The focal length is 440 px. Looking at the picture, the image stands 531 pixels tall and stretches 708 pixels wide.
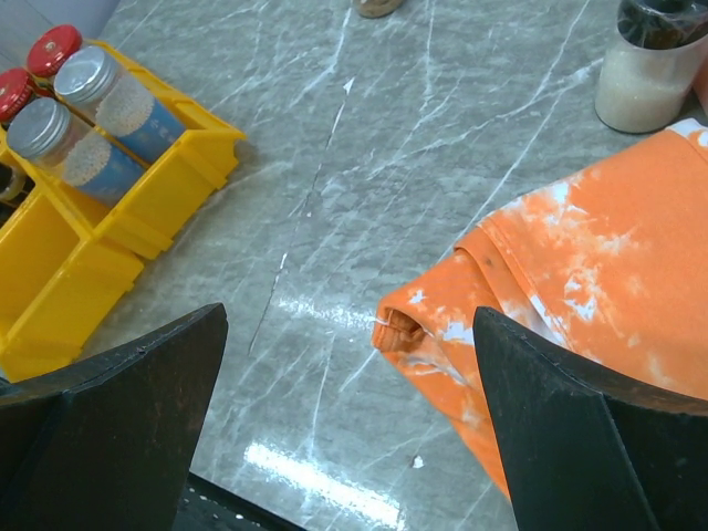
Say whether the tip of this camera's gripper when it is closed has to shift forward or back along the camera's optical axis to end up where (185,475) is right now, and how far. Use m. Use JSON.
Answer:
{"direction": "back", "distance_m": 0.031}

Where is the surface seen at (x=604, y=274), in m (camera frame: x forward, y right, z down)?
(0.289, 0.162, 0.008)

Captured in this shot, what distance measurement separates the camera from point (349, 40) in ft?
1.674

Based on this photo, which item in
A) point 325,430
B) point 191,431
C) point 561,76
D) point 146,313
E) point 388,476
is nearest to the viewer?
point 191,431

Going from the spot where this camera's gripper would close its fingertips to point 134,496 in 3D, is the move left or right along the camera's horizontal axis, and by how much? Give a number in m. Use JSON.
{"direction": "left", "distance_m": 0.044}

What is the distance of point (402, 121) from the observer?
1.441ft

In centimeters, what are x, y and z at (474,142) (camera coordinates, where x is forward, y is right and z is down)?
(40.3, 10.4, -11.2)

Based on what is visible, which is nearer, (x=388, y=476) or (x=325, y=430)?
(x=388, y=476)

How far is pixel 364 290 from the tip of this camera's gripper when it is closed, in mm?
235

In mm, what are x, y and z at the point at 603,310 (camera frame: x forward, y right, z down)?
(283, 158, 31)

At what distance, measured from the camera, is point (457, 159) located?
0.402 meters

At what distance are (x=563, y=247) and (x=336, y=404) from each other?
0.212m

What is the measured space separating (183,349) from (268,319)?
293 millimetres

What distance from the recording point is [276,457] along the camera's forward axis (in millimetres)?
354

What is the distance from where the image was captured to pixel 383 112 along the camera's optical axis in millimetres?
451

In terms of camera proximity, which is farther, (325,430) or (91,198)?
(91,198)

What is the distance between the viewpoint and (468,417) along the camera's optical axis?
12.01 inches

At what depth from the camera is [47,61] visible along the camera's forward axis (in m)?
0.442

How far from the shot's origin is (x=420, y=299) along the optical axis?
300 millimetres

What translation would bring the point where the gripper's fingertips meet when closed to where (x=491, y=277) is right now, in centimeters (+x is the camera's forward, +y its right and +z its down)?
(14.8, 9.4, -0.9)

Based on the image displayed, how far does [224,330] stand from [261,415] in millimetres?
249

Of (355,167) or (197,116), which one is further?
(197,116)

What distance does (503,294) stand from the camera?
292 mm

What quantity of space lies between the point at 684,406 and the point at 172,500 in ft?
0.377

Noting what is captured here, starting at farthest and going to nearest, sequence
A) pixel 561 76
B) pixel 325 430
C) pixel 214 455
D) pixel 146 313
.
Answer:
pixel 146 313 → pixel 561 76 → pixel 214 455 → pixel 325 430

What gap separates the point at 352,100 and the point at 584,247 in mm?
291

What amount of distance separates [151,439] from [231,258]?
359 millimetres
